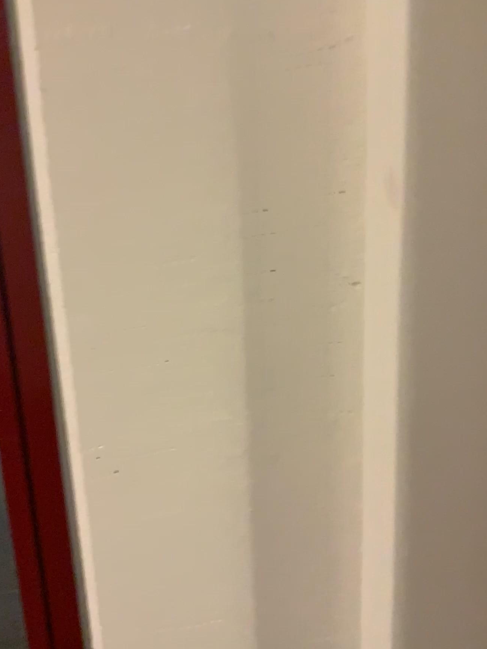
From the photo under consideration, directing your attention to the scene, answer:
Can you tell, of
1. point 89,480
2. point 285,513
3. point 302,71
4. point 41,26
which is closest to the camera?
point 41,26

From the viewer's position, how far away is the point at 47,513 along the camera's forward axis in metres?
1.46

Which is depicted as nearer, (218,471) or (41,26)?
(41,26)

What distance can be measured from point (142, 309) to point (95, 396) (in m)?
0.13

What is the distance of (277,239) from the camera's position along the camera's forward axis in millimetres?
759

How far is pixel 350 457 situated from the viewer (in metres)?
0.86

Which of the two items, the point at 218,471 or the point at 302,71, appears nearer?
the point at 302,71

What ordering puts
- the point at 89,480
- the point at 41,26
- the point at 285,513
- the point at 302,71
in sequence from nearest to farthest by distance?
the point at 41,26 → the point at 302,71 → the point at 89,480 → the point at 285,513

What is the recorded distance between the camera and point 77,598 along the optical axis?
53.5 inches

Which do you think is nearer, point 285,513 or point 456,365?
point 456,365

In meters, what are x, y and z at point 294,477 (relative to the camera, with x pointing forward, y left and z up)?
(0.85, -0.07, -0.22)

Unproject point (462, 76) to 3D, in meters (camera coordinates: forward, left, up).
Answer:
(0.64, -0.24, 0.27)

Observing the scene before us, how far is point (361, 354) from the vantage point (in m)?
0.78

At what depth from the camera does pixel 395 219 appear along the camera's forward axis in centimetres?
72

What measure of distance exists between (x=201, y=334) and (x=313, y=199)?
0.23m

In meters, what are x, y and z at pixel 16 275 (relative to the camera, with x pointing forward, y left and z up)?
(1.32, 0.50, 0.11)

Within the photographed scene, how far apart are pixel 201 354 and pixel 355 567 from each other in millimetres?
414

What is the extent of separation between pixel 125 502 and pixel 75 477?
0.08m

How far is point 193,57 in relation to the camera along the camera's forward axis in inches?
27.0

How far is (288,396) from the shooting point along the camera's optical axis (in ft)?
2.68

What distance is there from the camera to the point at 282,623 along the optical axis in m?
0.91

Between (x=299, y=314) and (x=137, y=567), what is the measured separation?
0.42 metres

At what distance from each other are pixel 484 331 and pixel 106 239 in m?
0.48
